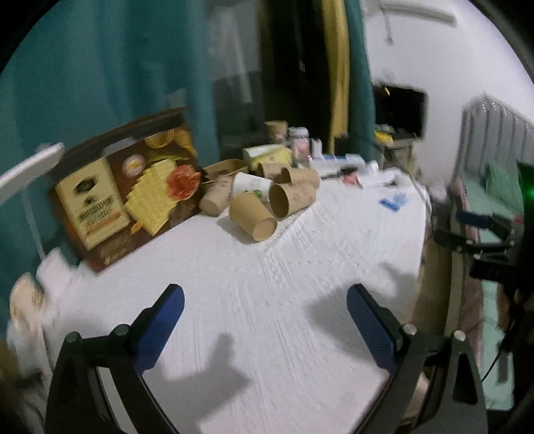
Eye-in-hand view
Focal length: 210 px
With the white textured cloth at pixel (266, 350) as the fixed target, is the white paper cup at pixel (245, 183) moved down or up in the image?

Down

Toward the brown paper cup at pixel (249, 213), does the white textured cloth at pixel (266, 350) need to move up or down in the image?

Up

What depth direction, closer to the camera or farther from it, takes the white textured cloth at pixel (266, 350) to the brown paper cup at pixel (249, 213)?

Farther

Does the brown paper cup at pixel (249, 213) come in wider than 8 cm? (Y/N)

N

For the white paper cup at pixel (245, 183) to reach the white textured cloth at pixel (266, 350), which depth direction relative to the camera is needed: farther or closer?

Closer

